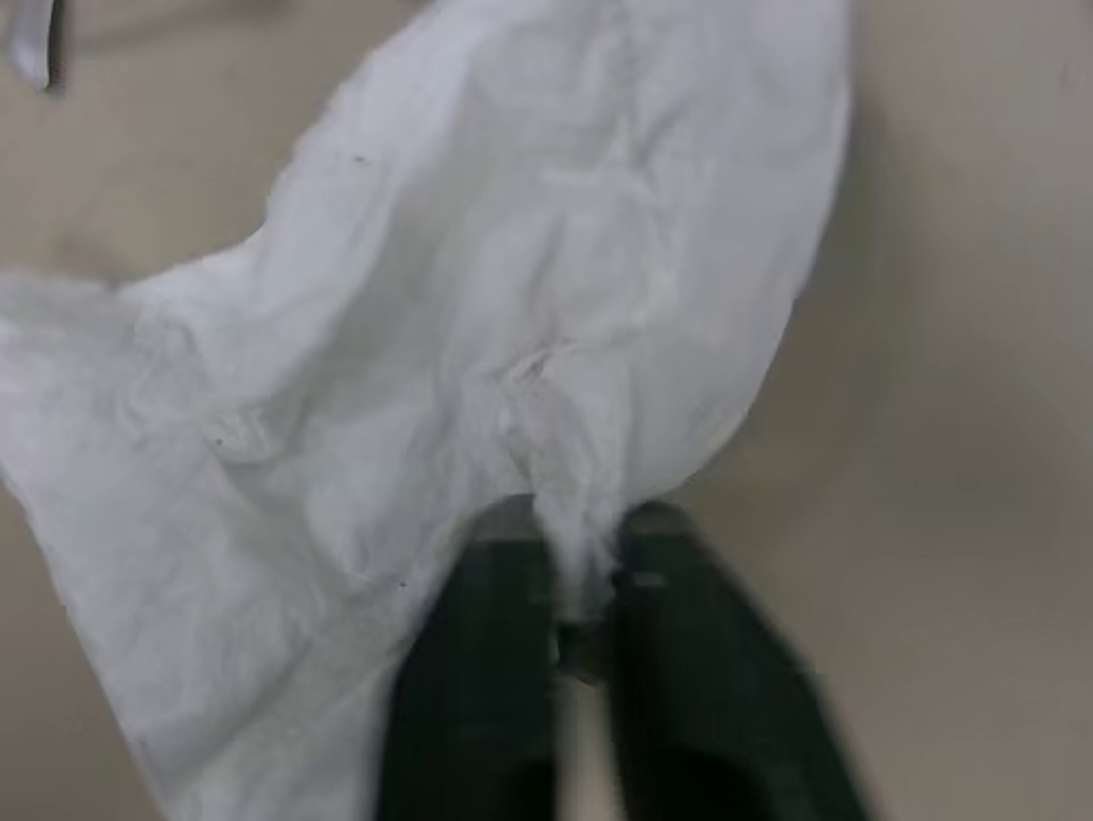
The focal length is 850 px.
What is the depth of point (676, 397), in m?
0.095
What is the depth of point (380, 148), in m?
0.099
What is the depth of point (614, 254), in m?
0.100
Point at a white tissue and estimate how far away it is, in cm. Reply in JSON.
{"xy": [520, 276], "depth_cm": 10.2}
